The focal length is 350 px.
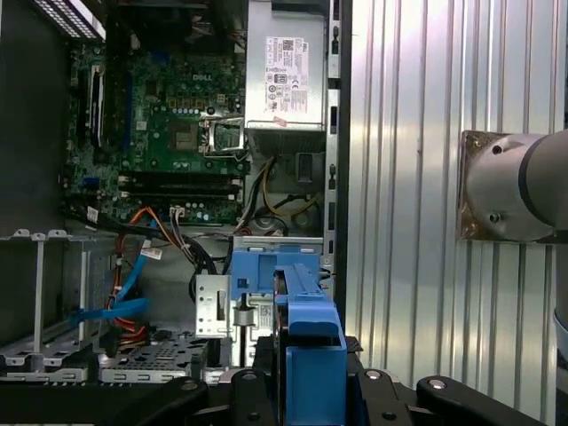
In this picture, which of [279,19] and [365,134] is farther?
[365,134]

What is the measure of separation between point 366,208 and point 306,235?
0.324ft

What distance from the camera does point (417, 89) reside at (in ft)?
1.693

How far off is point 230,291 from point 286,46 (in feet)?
0.805

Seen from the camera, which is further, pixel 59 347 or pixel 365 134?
pixel 365 134

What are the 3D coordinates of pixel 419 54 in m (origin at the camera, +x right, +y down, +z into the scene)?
(0.204, -0.241, 0.518)

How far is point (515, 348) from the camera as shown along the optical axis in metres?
0.513

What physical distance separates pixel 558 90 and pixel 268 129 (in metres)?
0.475

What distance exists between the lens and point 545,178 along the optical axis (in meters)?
0.377

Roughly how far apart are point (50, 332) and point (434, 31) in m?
0.651

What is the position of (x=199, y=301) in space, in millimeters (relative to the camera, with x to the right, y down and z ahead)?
(-79, 80, 335)

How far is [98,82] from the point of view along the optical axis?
1.358 ft

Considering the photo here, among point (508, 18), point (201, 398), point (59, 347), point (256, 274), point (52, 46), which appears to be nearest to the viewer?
point (201, 398)

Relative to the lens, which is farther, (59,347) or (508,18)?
(508,18)

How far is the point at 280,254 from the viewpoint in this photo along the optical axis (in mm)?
330

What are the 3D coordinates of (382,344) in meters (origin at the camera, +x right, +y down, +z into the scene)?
(0.146, 0.186, 0.510)

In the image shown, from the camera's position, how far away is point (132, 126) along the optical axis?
48.2 cm

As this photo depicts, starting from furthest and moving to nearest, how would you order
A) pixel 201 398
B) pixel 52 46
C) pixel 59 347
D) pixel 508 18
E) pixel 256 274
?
pixel 508 18 → pixel 52 46 → pixel 59 347 → pixel 256 274 → pixel 201 398

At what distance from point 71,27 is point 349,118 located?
380 mm

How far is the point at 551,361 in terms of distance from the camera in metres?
0.514

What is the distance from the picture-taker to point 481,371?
1.680ft

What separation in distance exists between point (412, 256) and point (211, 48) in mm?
392

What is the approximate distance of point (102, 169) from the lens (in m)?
0.478
